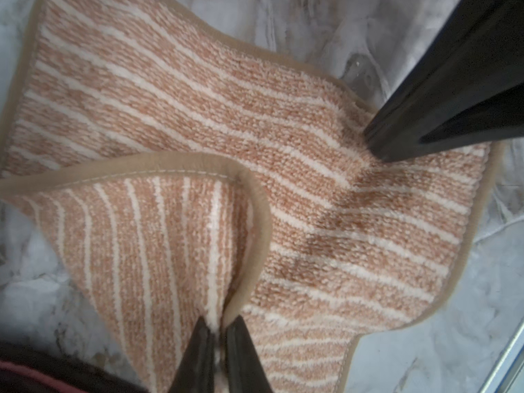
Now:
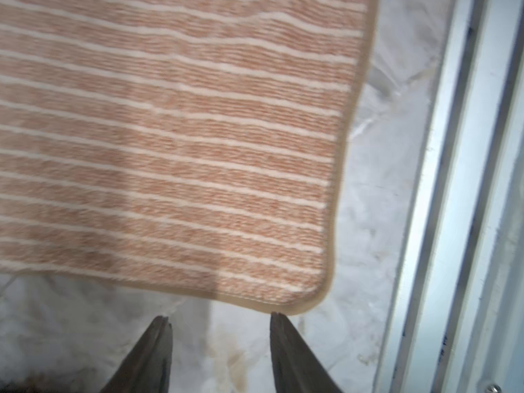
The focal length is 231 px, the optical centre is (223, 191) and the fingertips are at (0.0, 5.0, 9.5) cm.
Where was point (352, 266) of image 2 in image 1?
[468, 337]
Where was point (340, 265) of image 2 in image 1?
[458, 333]
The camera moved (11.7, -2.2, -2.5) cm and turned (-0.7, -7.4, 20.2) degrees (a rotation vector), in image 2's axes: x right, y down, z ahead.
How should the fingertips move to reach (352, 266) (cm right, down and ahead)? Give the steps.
In image 1: (468, 337)
Lens distortion: small
Without the rotation = (468, 337) rotated by (0.7, 7.4, -20.2) degrees = (585, 244)
Disparity in x = 585 − 352 = 233 px
Pixels from centre = 585 − 223 = 362 px
Depth = (focal length × move right − pixels from centre × move ahead) ÷ disparity = (231 × 11.7 − 362 × (-2.5)) ÷ 233 = (2702.7 − (-905)) ÷ 233 = 3607.7 ÷ 233 = 15.5 cm
Right of the camera ≈ 8.7 cm
Down from the camera ≈ 4.7 cm
Offset = (right, down, depth) − fingertips = (8.7, 4.7, 15.5) − (0.0, 5.0, 9.5) = (8.7, -0.3, 6.0) cm
Is that point where the fingertips would close? no
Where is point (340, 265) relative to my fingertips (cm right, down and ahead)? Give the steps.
In image 1: (458, 333)
Lens distortion: small
Without the rotation = (458, 333) rotated by (0.7, 7.4, -20.2) degrees = (570, 243)
Disparity in x = 570 − 340 = 230 px
Pixels from centre = 570 − 223 = 347 px
Depth = (focal length × move right − pixels from centre × move ahead) ÷ disparity = (231 × 11.7 − 347 × (-2.5)) ÷ 230 = (2702.7 − (-867.5)) ÷ 230 = 3570.2 ÷ 230 = 15.5 cm
Right of the camera ≈ 7.9 cm
Down from the camera ≈ 4.6 cm
Offset = (right, down, depth) − fingertips = (7.9, 4.6, 15.5) − (0.0, 5.0, 9.5) = (7.9, -0.4, 6.0) cm
Is that point where the fingertips would close? no
